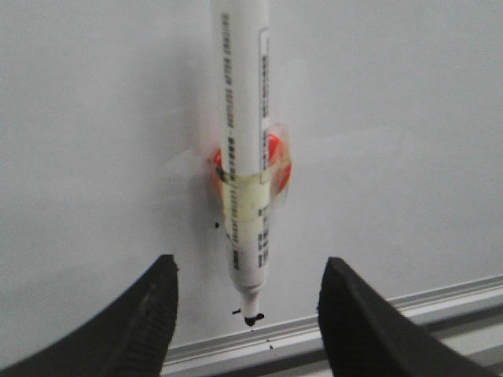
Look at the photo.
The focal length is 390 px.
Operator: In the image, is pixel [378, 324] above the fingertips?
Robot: no
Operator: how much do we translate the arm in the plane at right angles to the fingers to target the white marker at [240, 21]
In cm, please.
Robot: 0.2 cm left, then 7.3 cm up
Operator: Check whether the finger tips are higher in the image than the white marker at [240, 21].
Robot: no
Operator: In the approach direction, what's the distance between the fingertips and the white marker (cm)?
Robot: 1.0 cm
